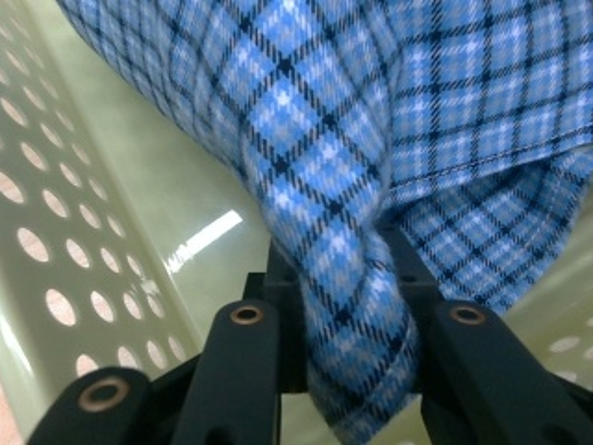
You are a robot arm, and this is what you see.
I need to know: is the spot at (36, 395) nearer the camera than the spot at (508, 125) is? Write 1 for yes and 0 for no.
1
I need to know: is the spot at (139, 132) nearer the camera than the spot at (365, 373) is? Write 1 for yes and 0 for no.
0
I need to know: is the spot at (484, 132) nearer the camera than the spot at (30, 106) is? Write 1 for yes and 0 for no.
1
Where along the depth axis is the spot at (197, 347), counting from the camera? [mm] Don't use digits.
one hundred forty-two millimetres
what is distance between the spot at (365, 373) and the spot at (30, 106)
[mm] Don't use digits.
one hundred twenty-three millimetres
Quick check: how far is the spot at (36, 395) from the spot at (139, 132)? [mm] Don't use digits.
one hundred nineteen millimetres
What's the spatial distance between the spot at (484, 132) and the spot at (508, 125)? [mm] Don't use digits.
six millimetres
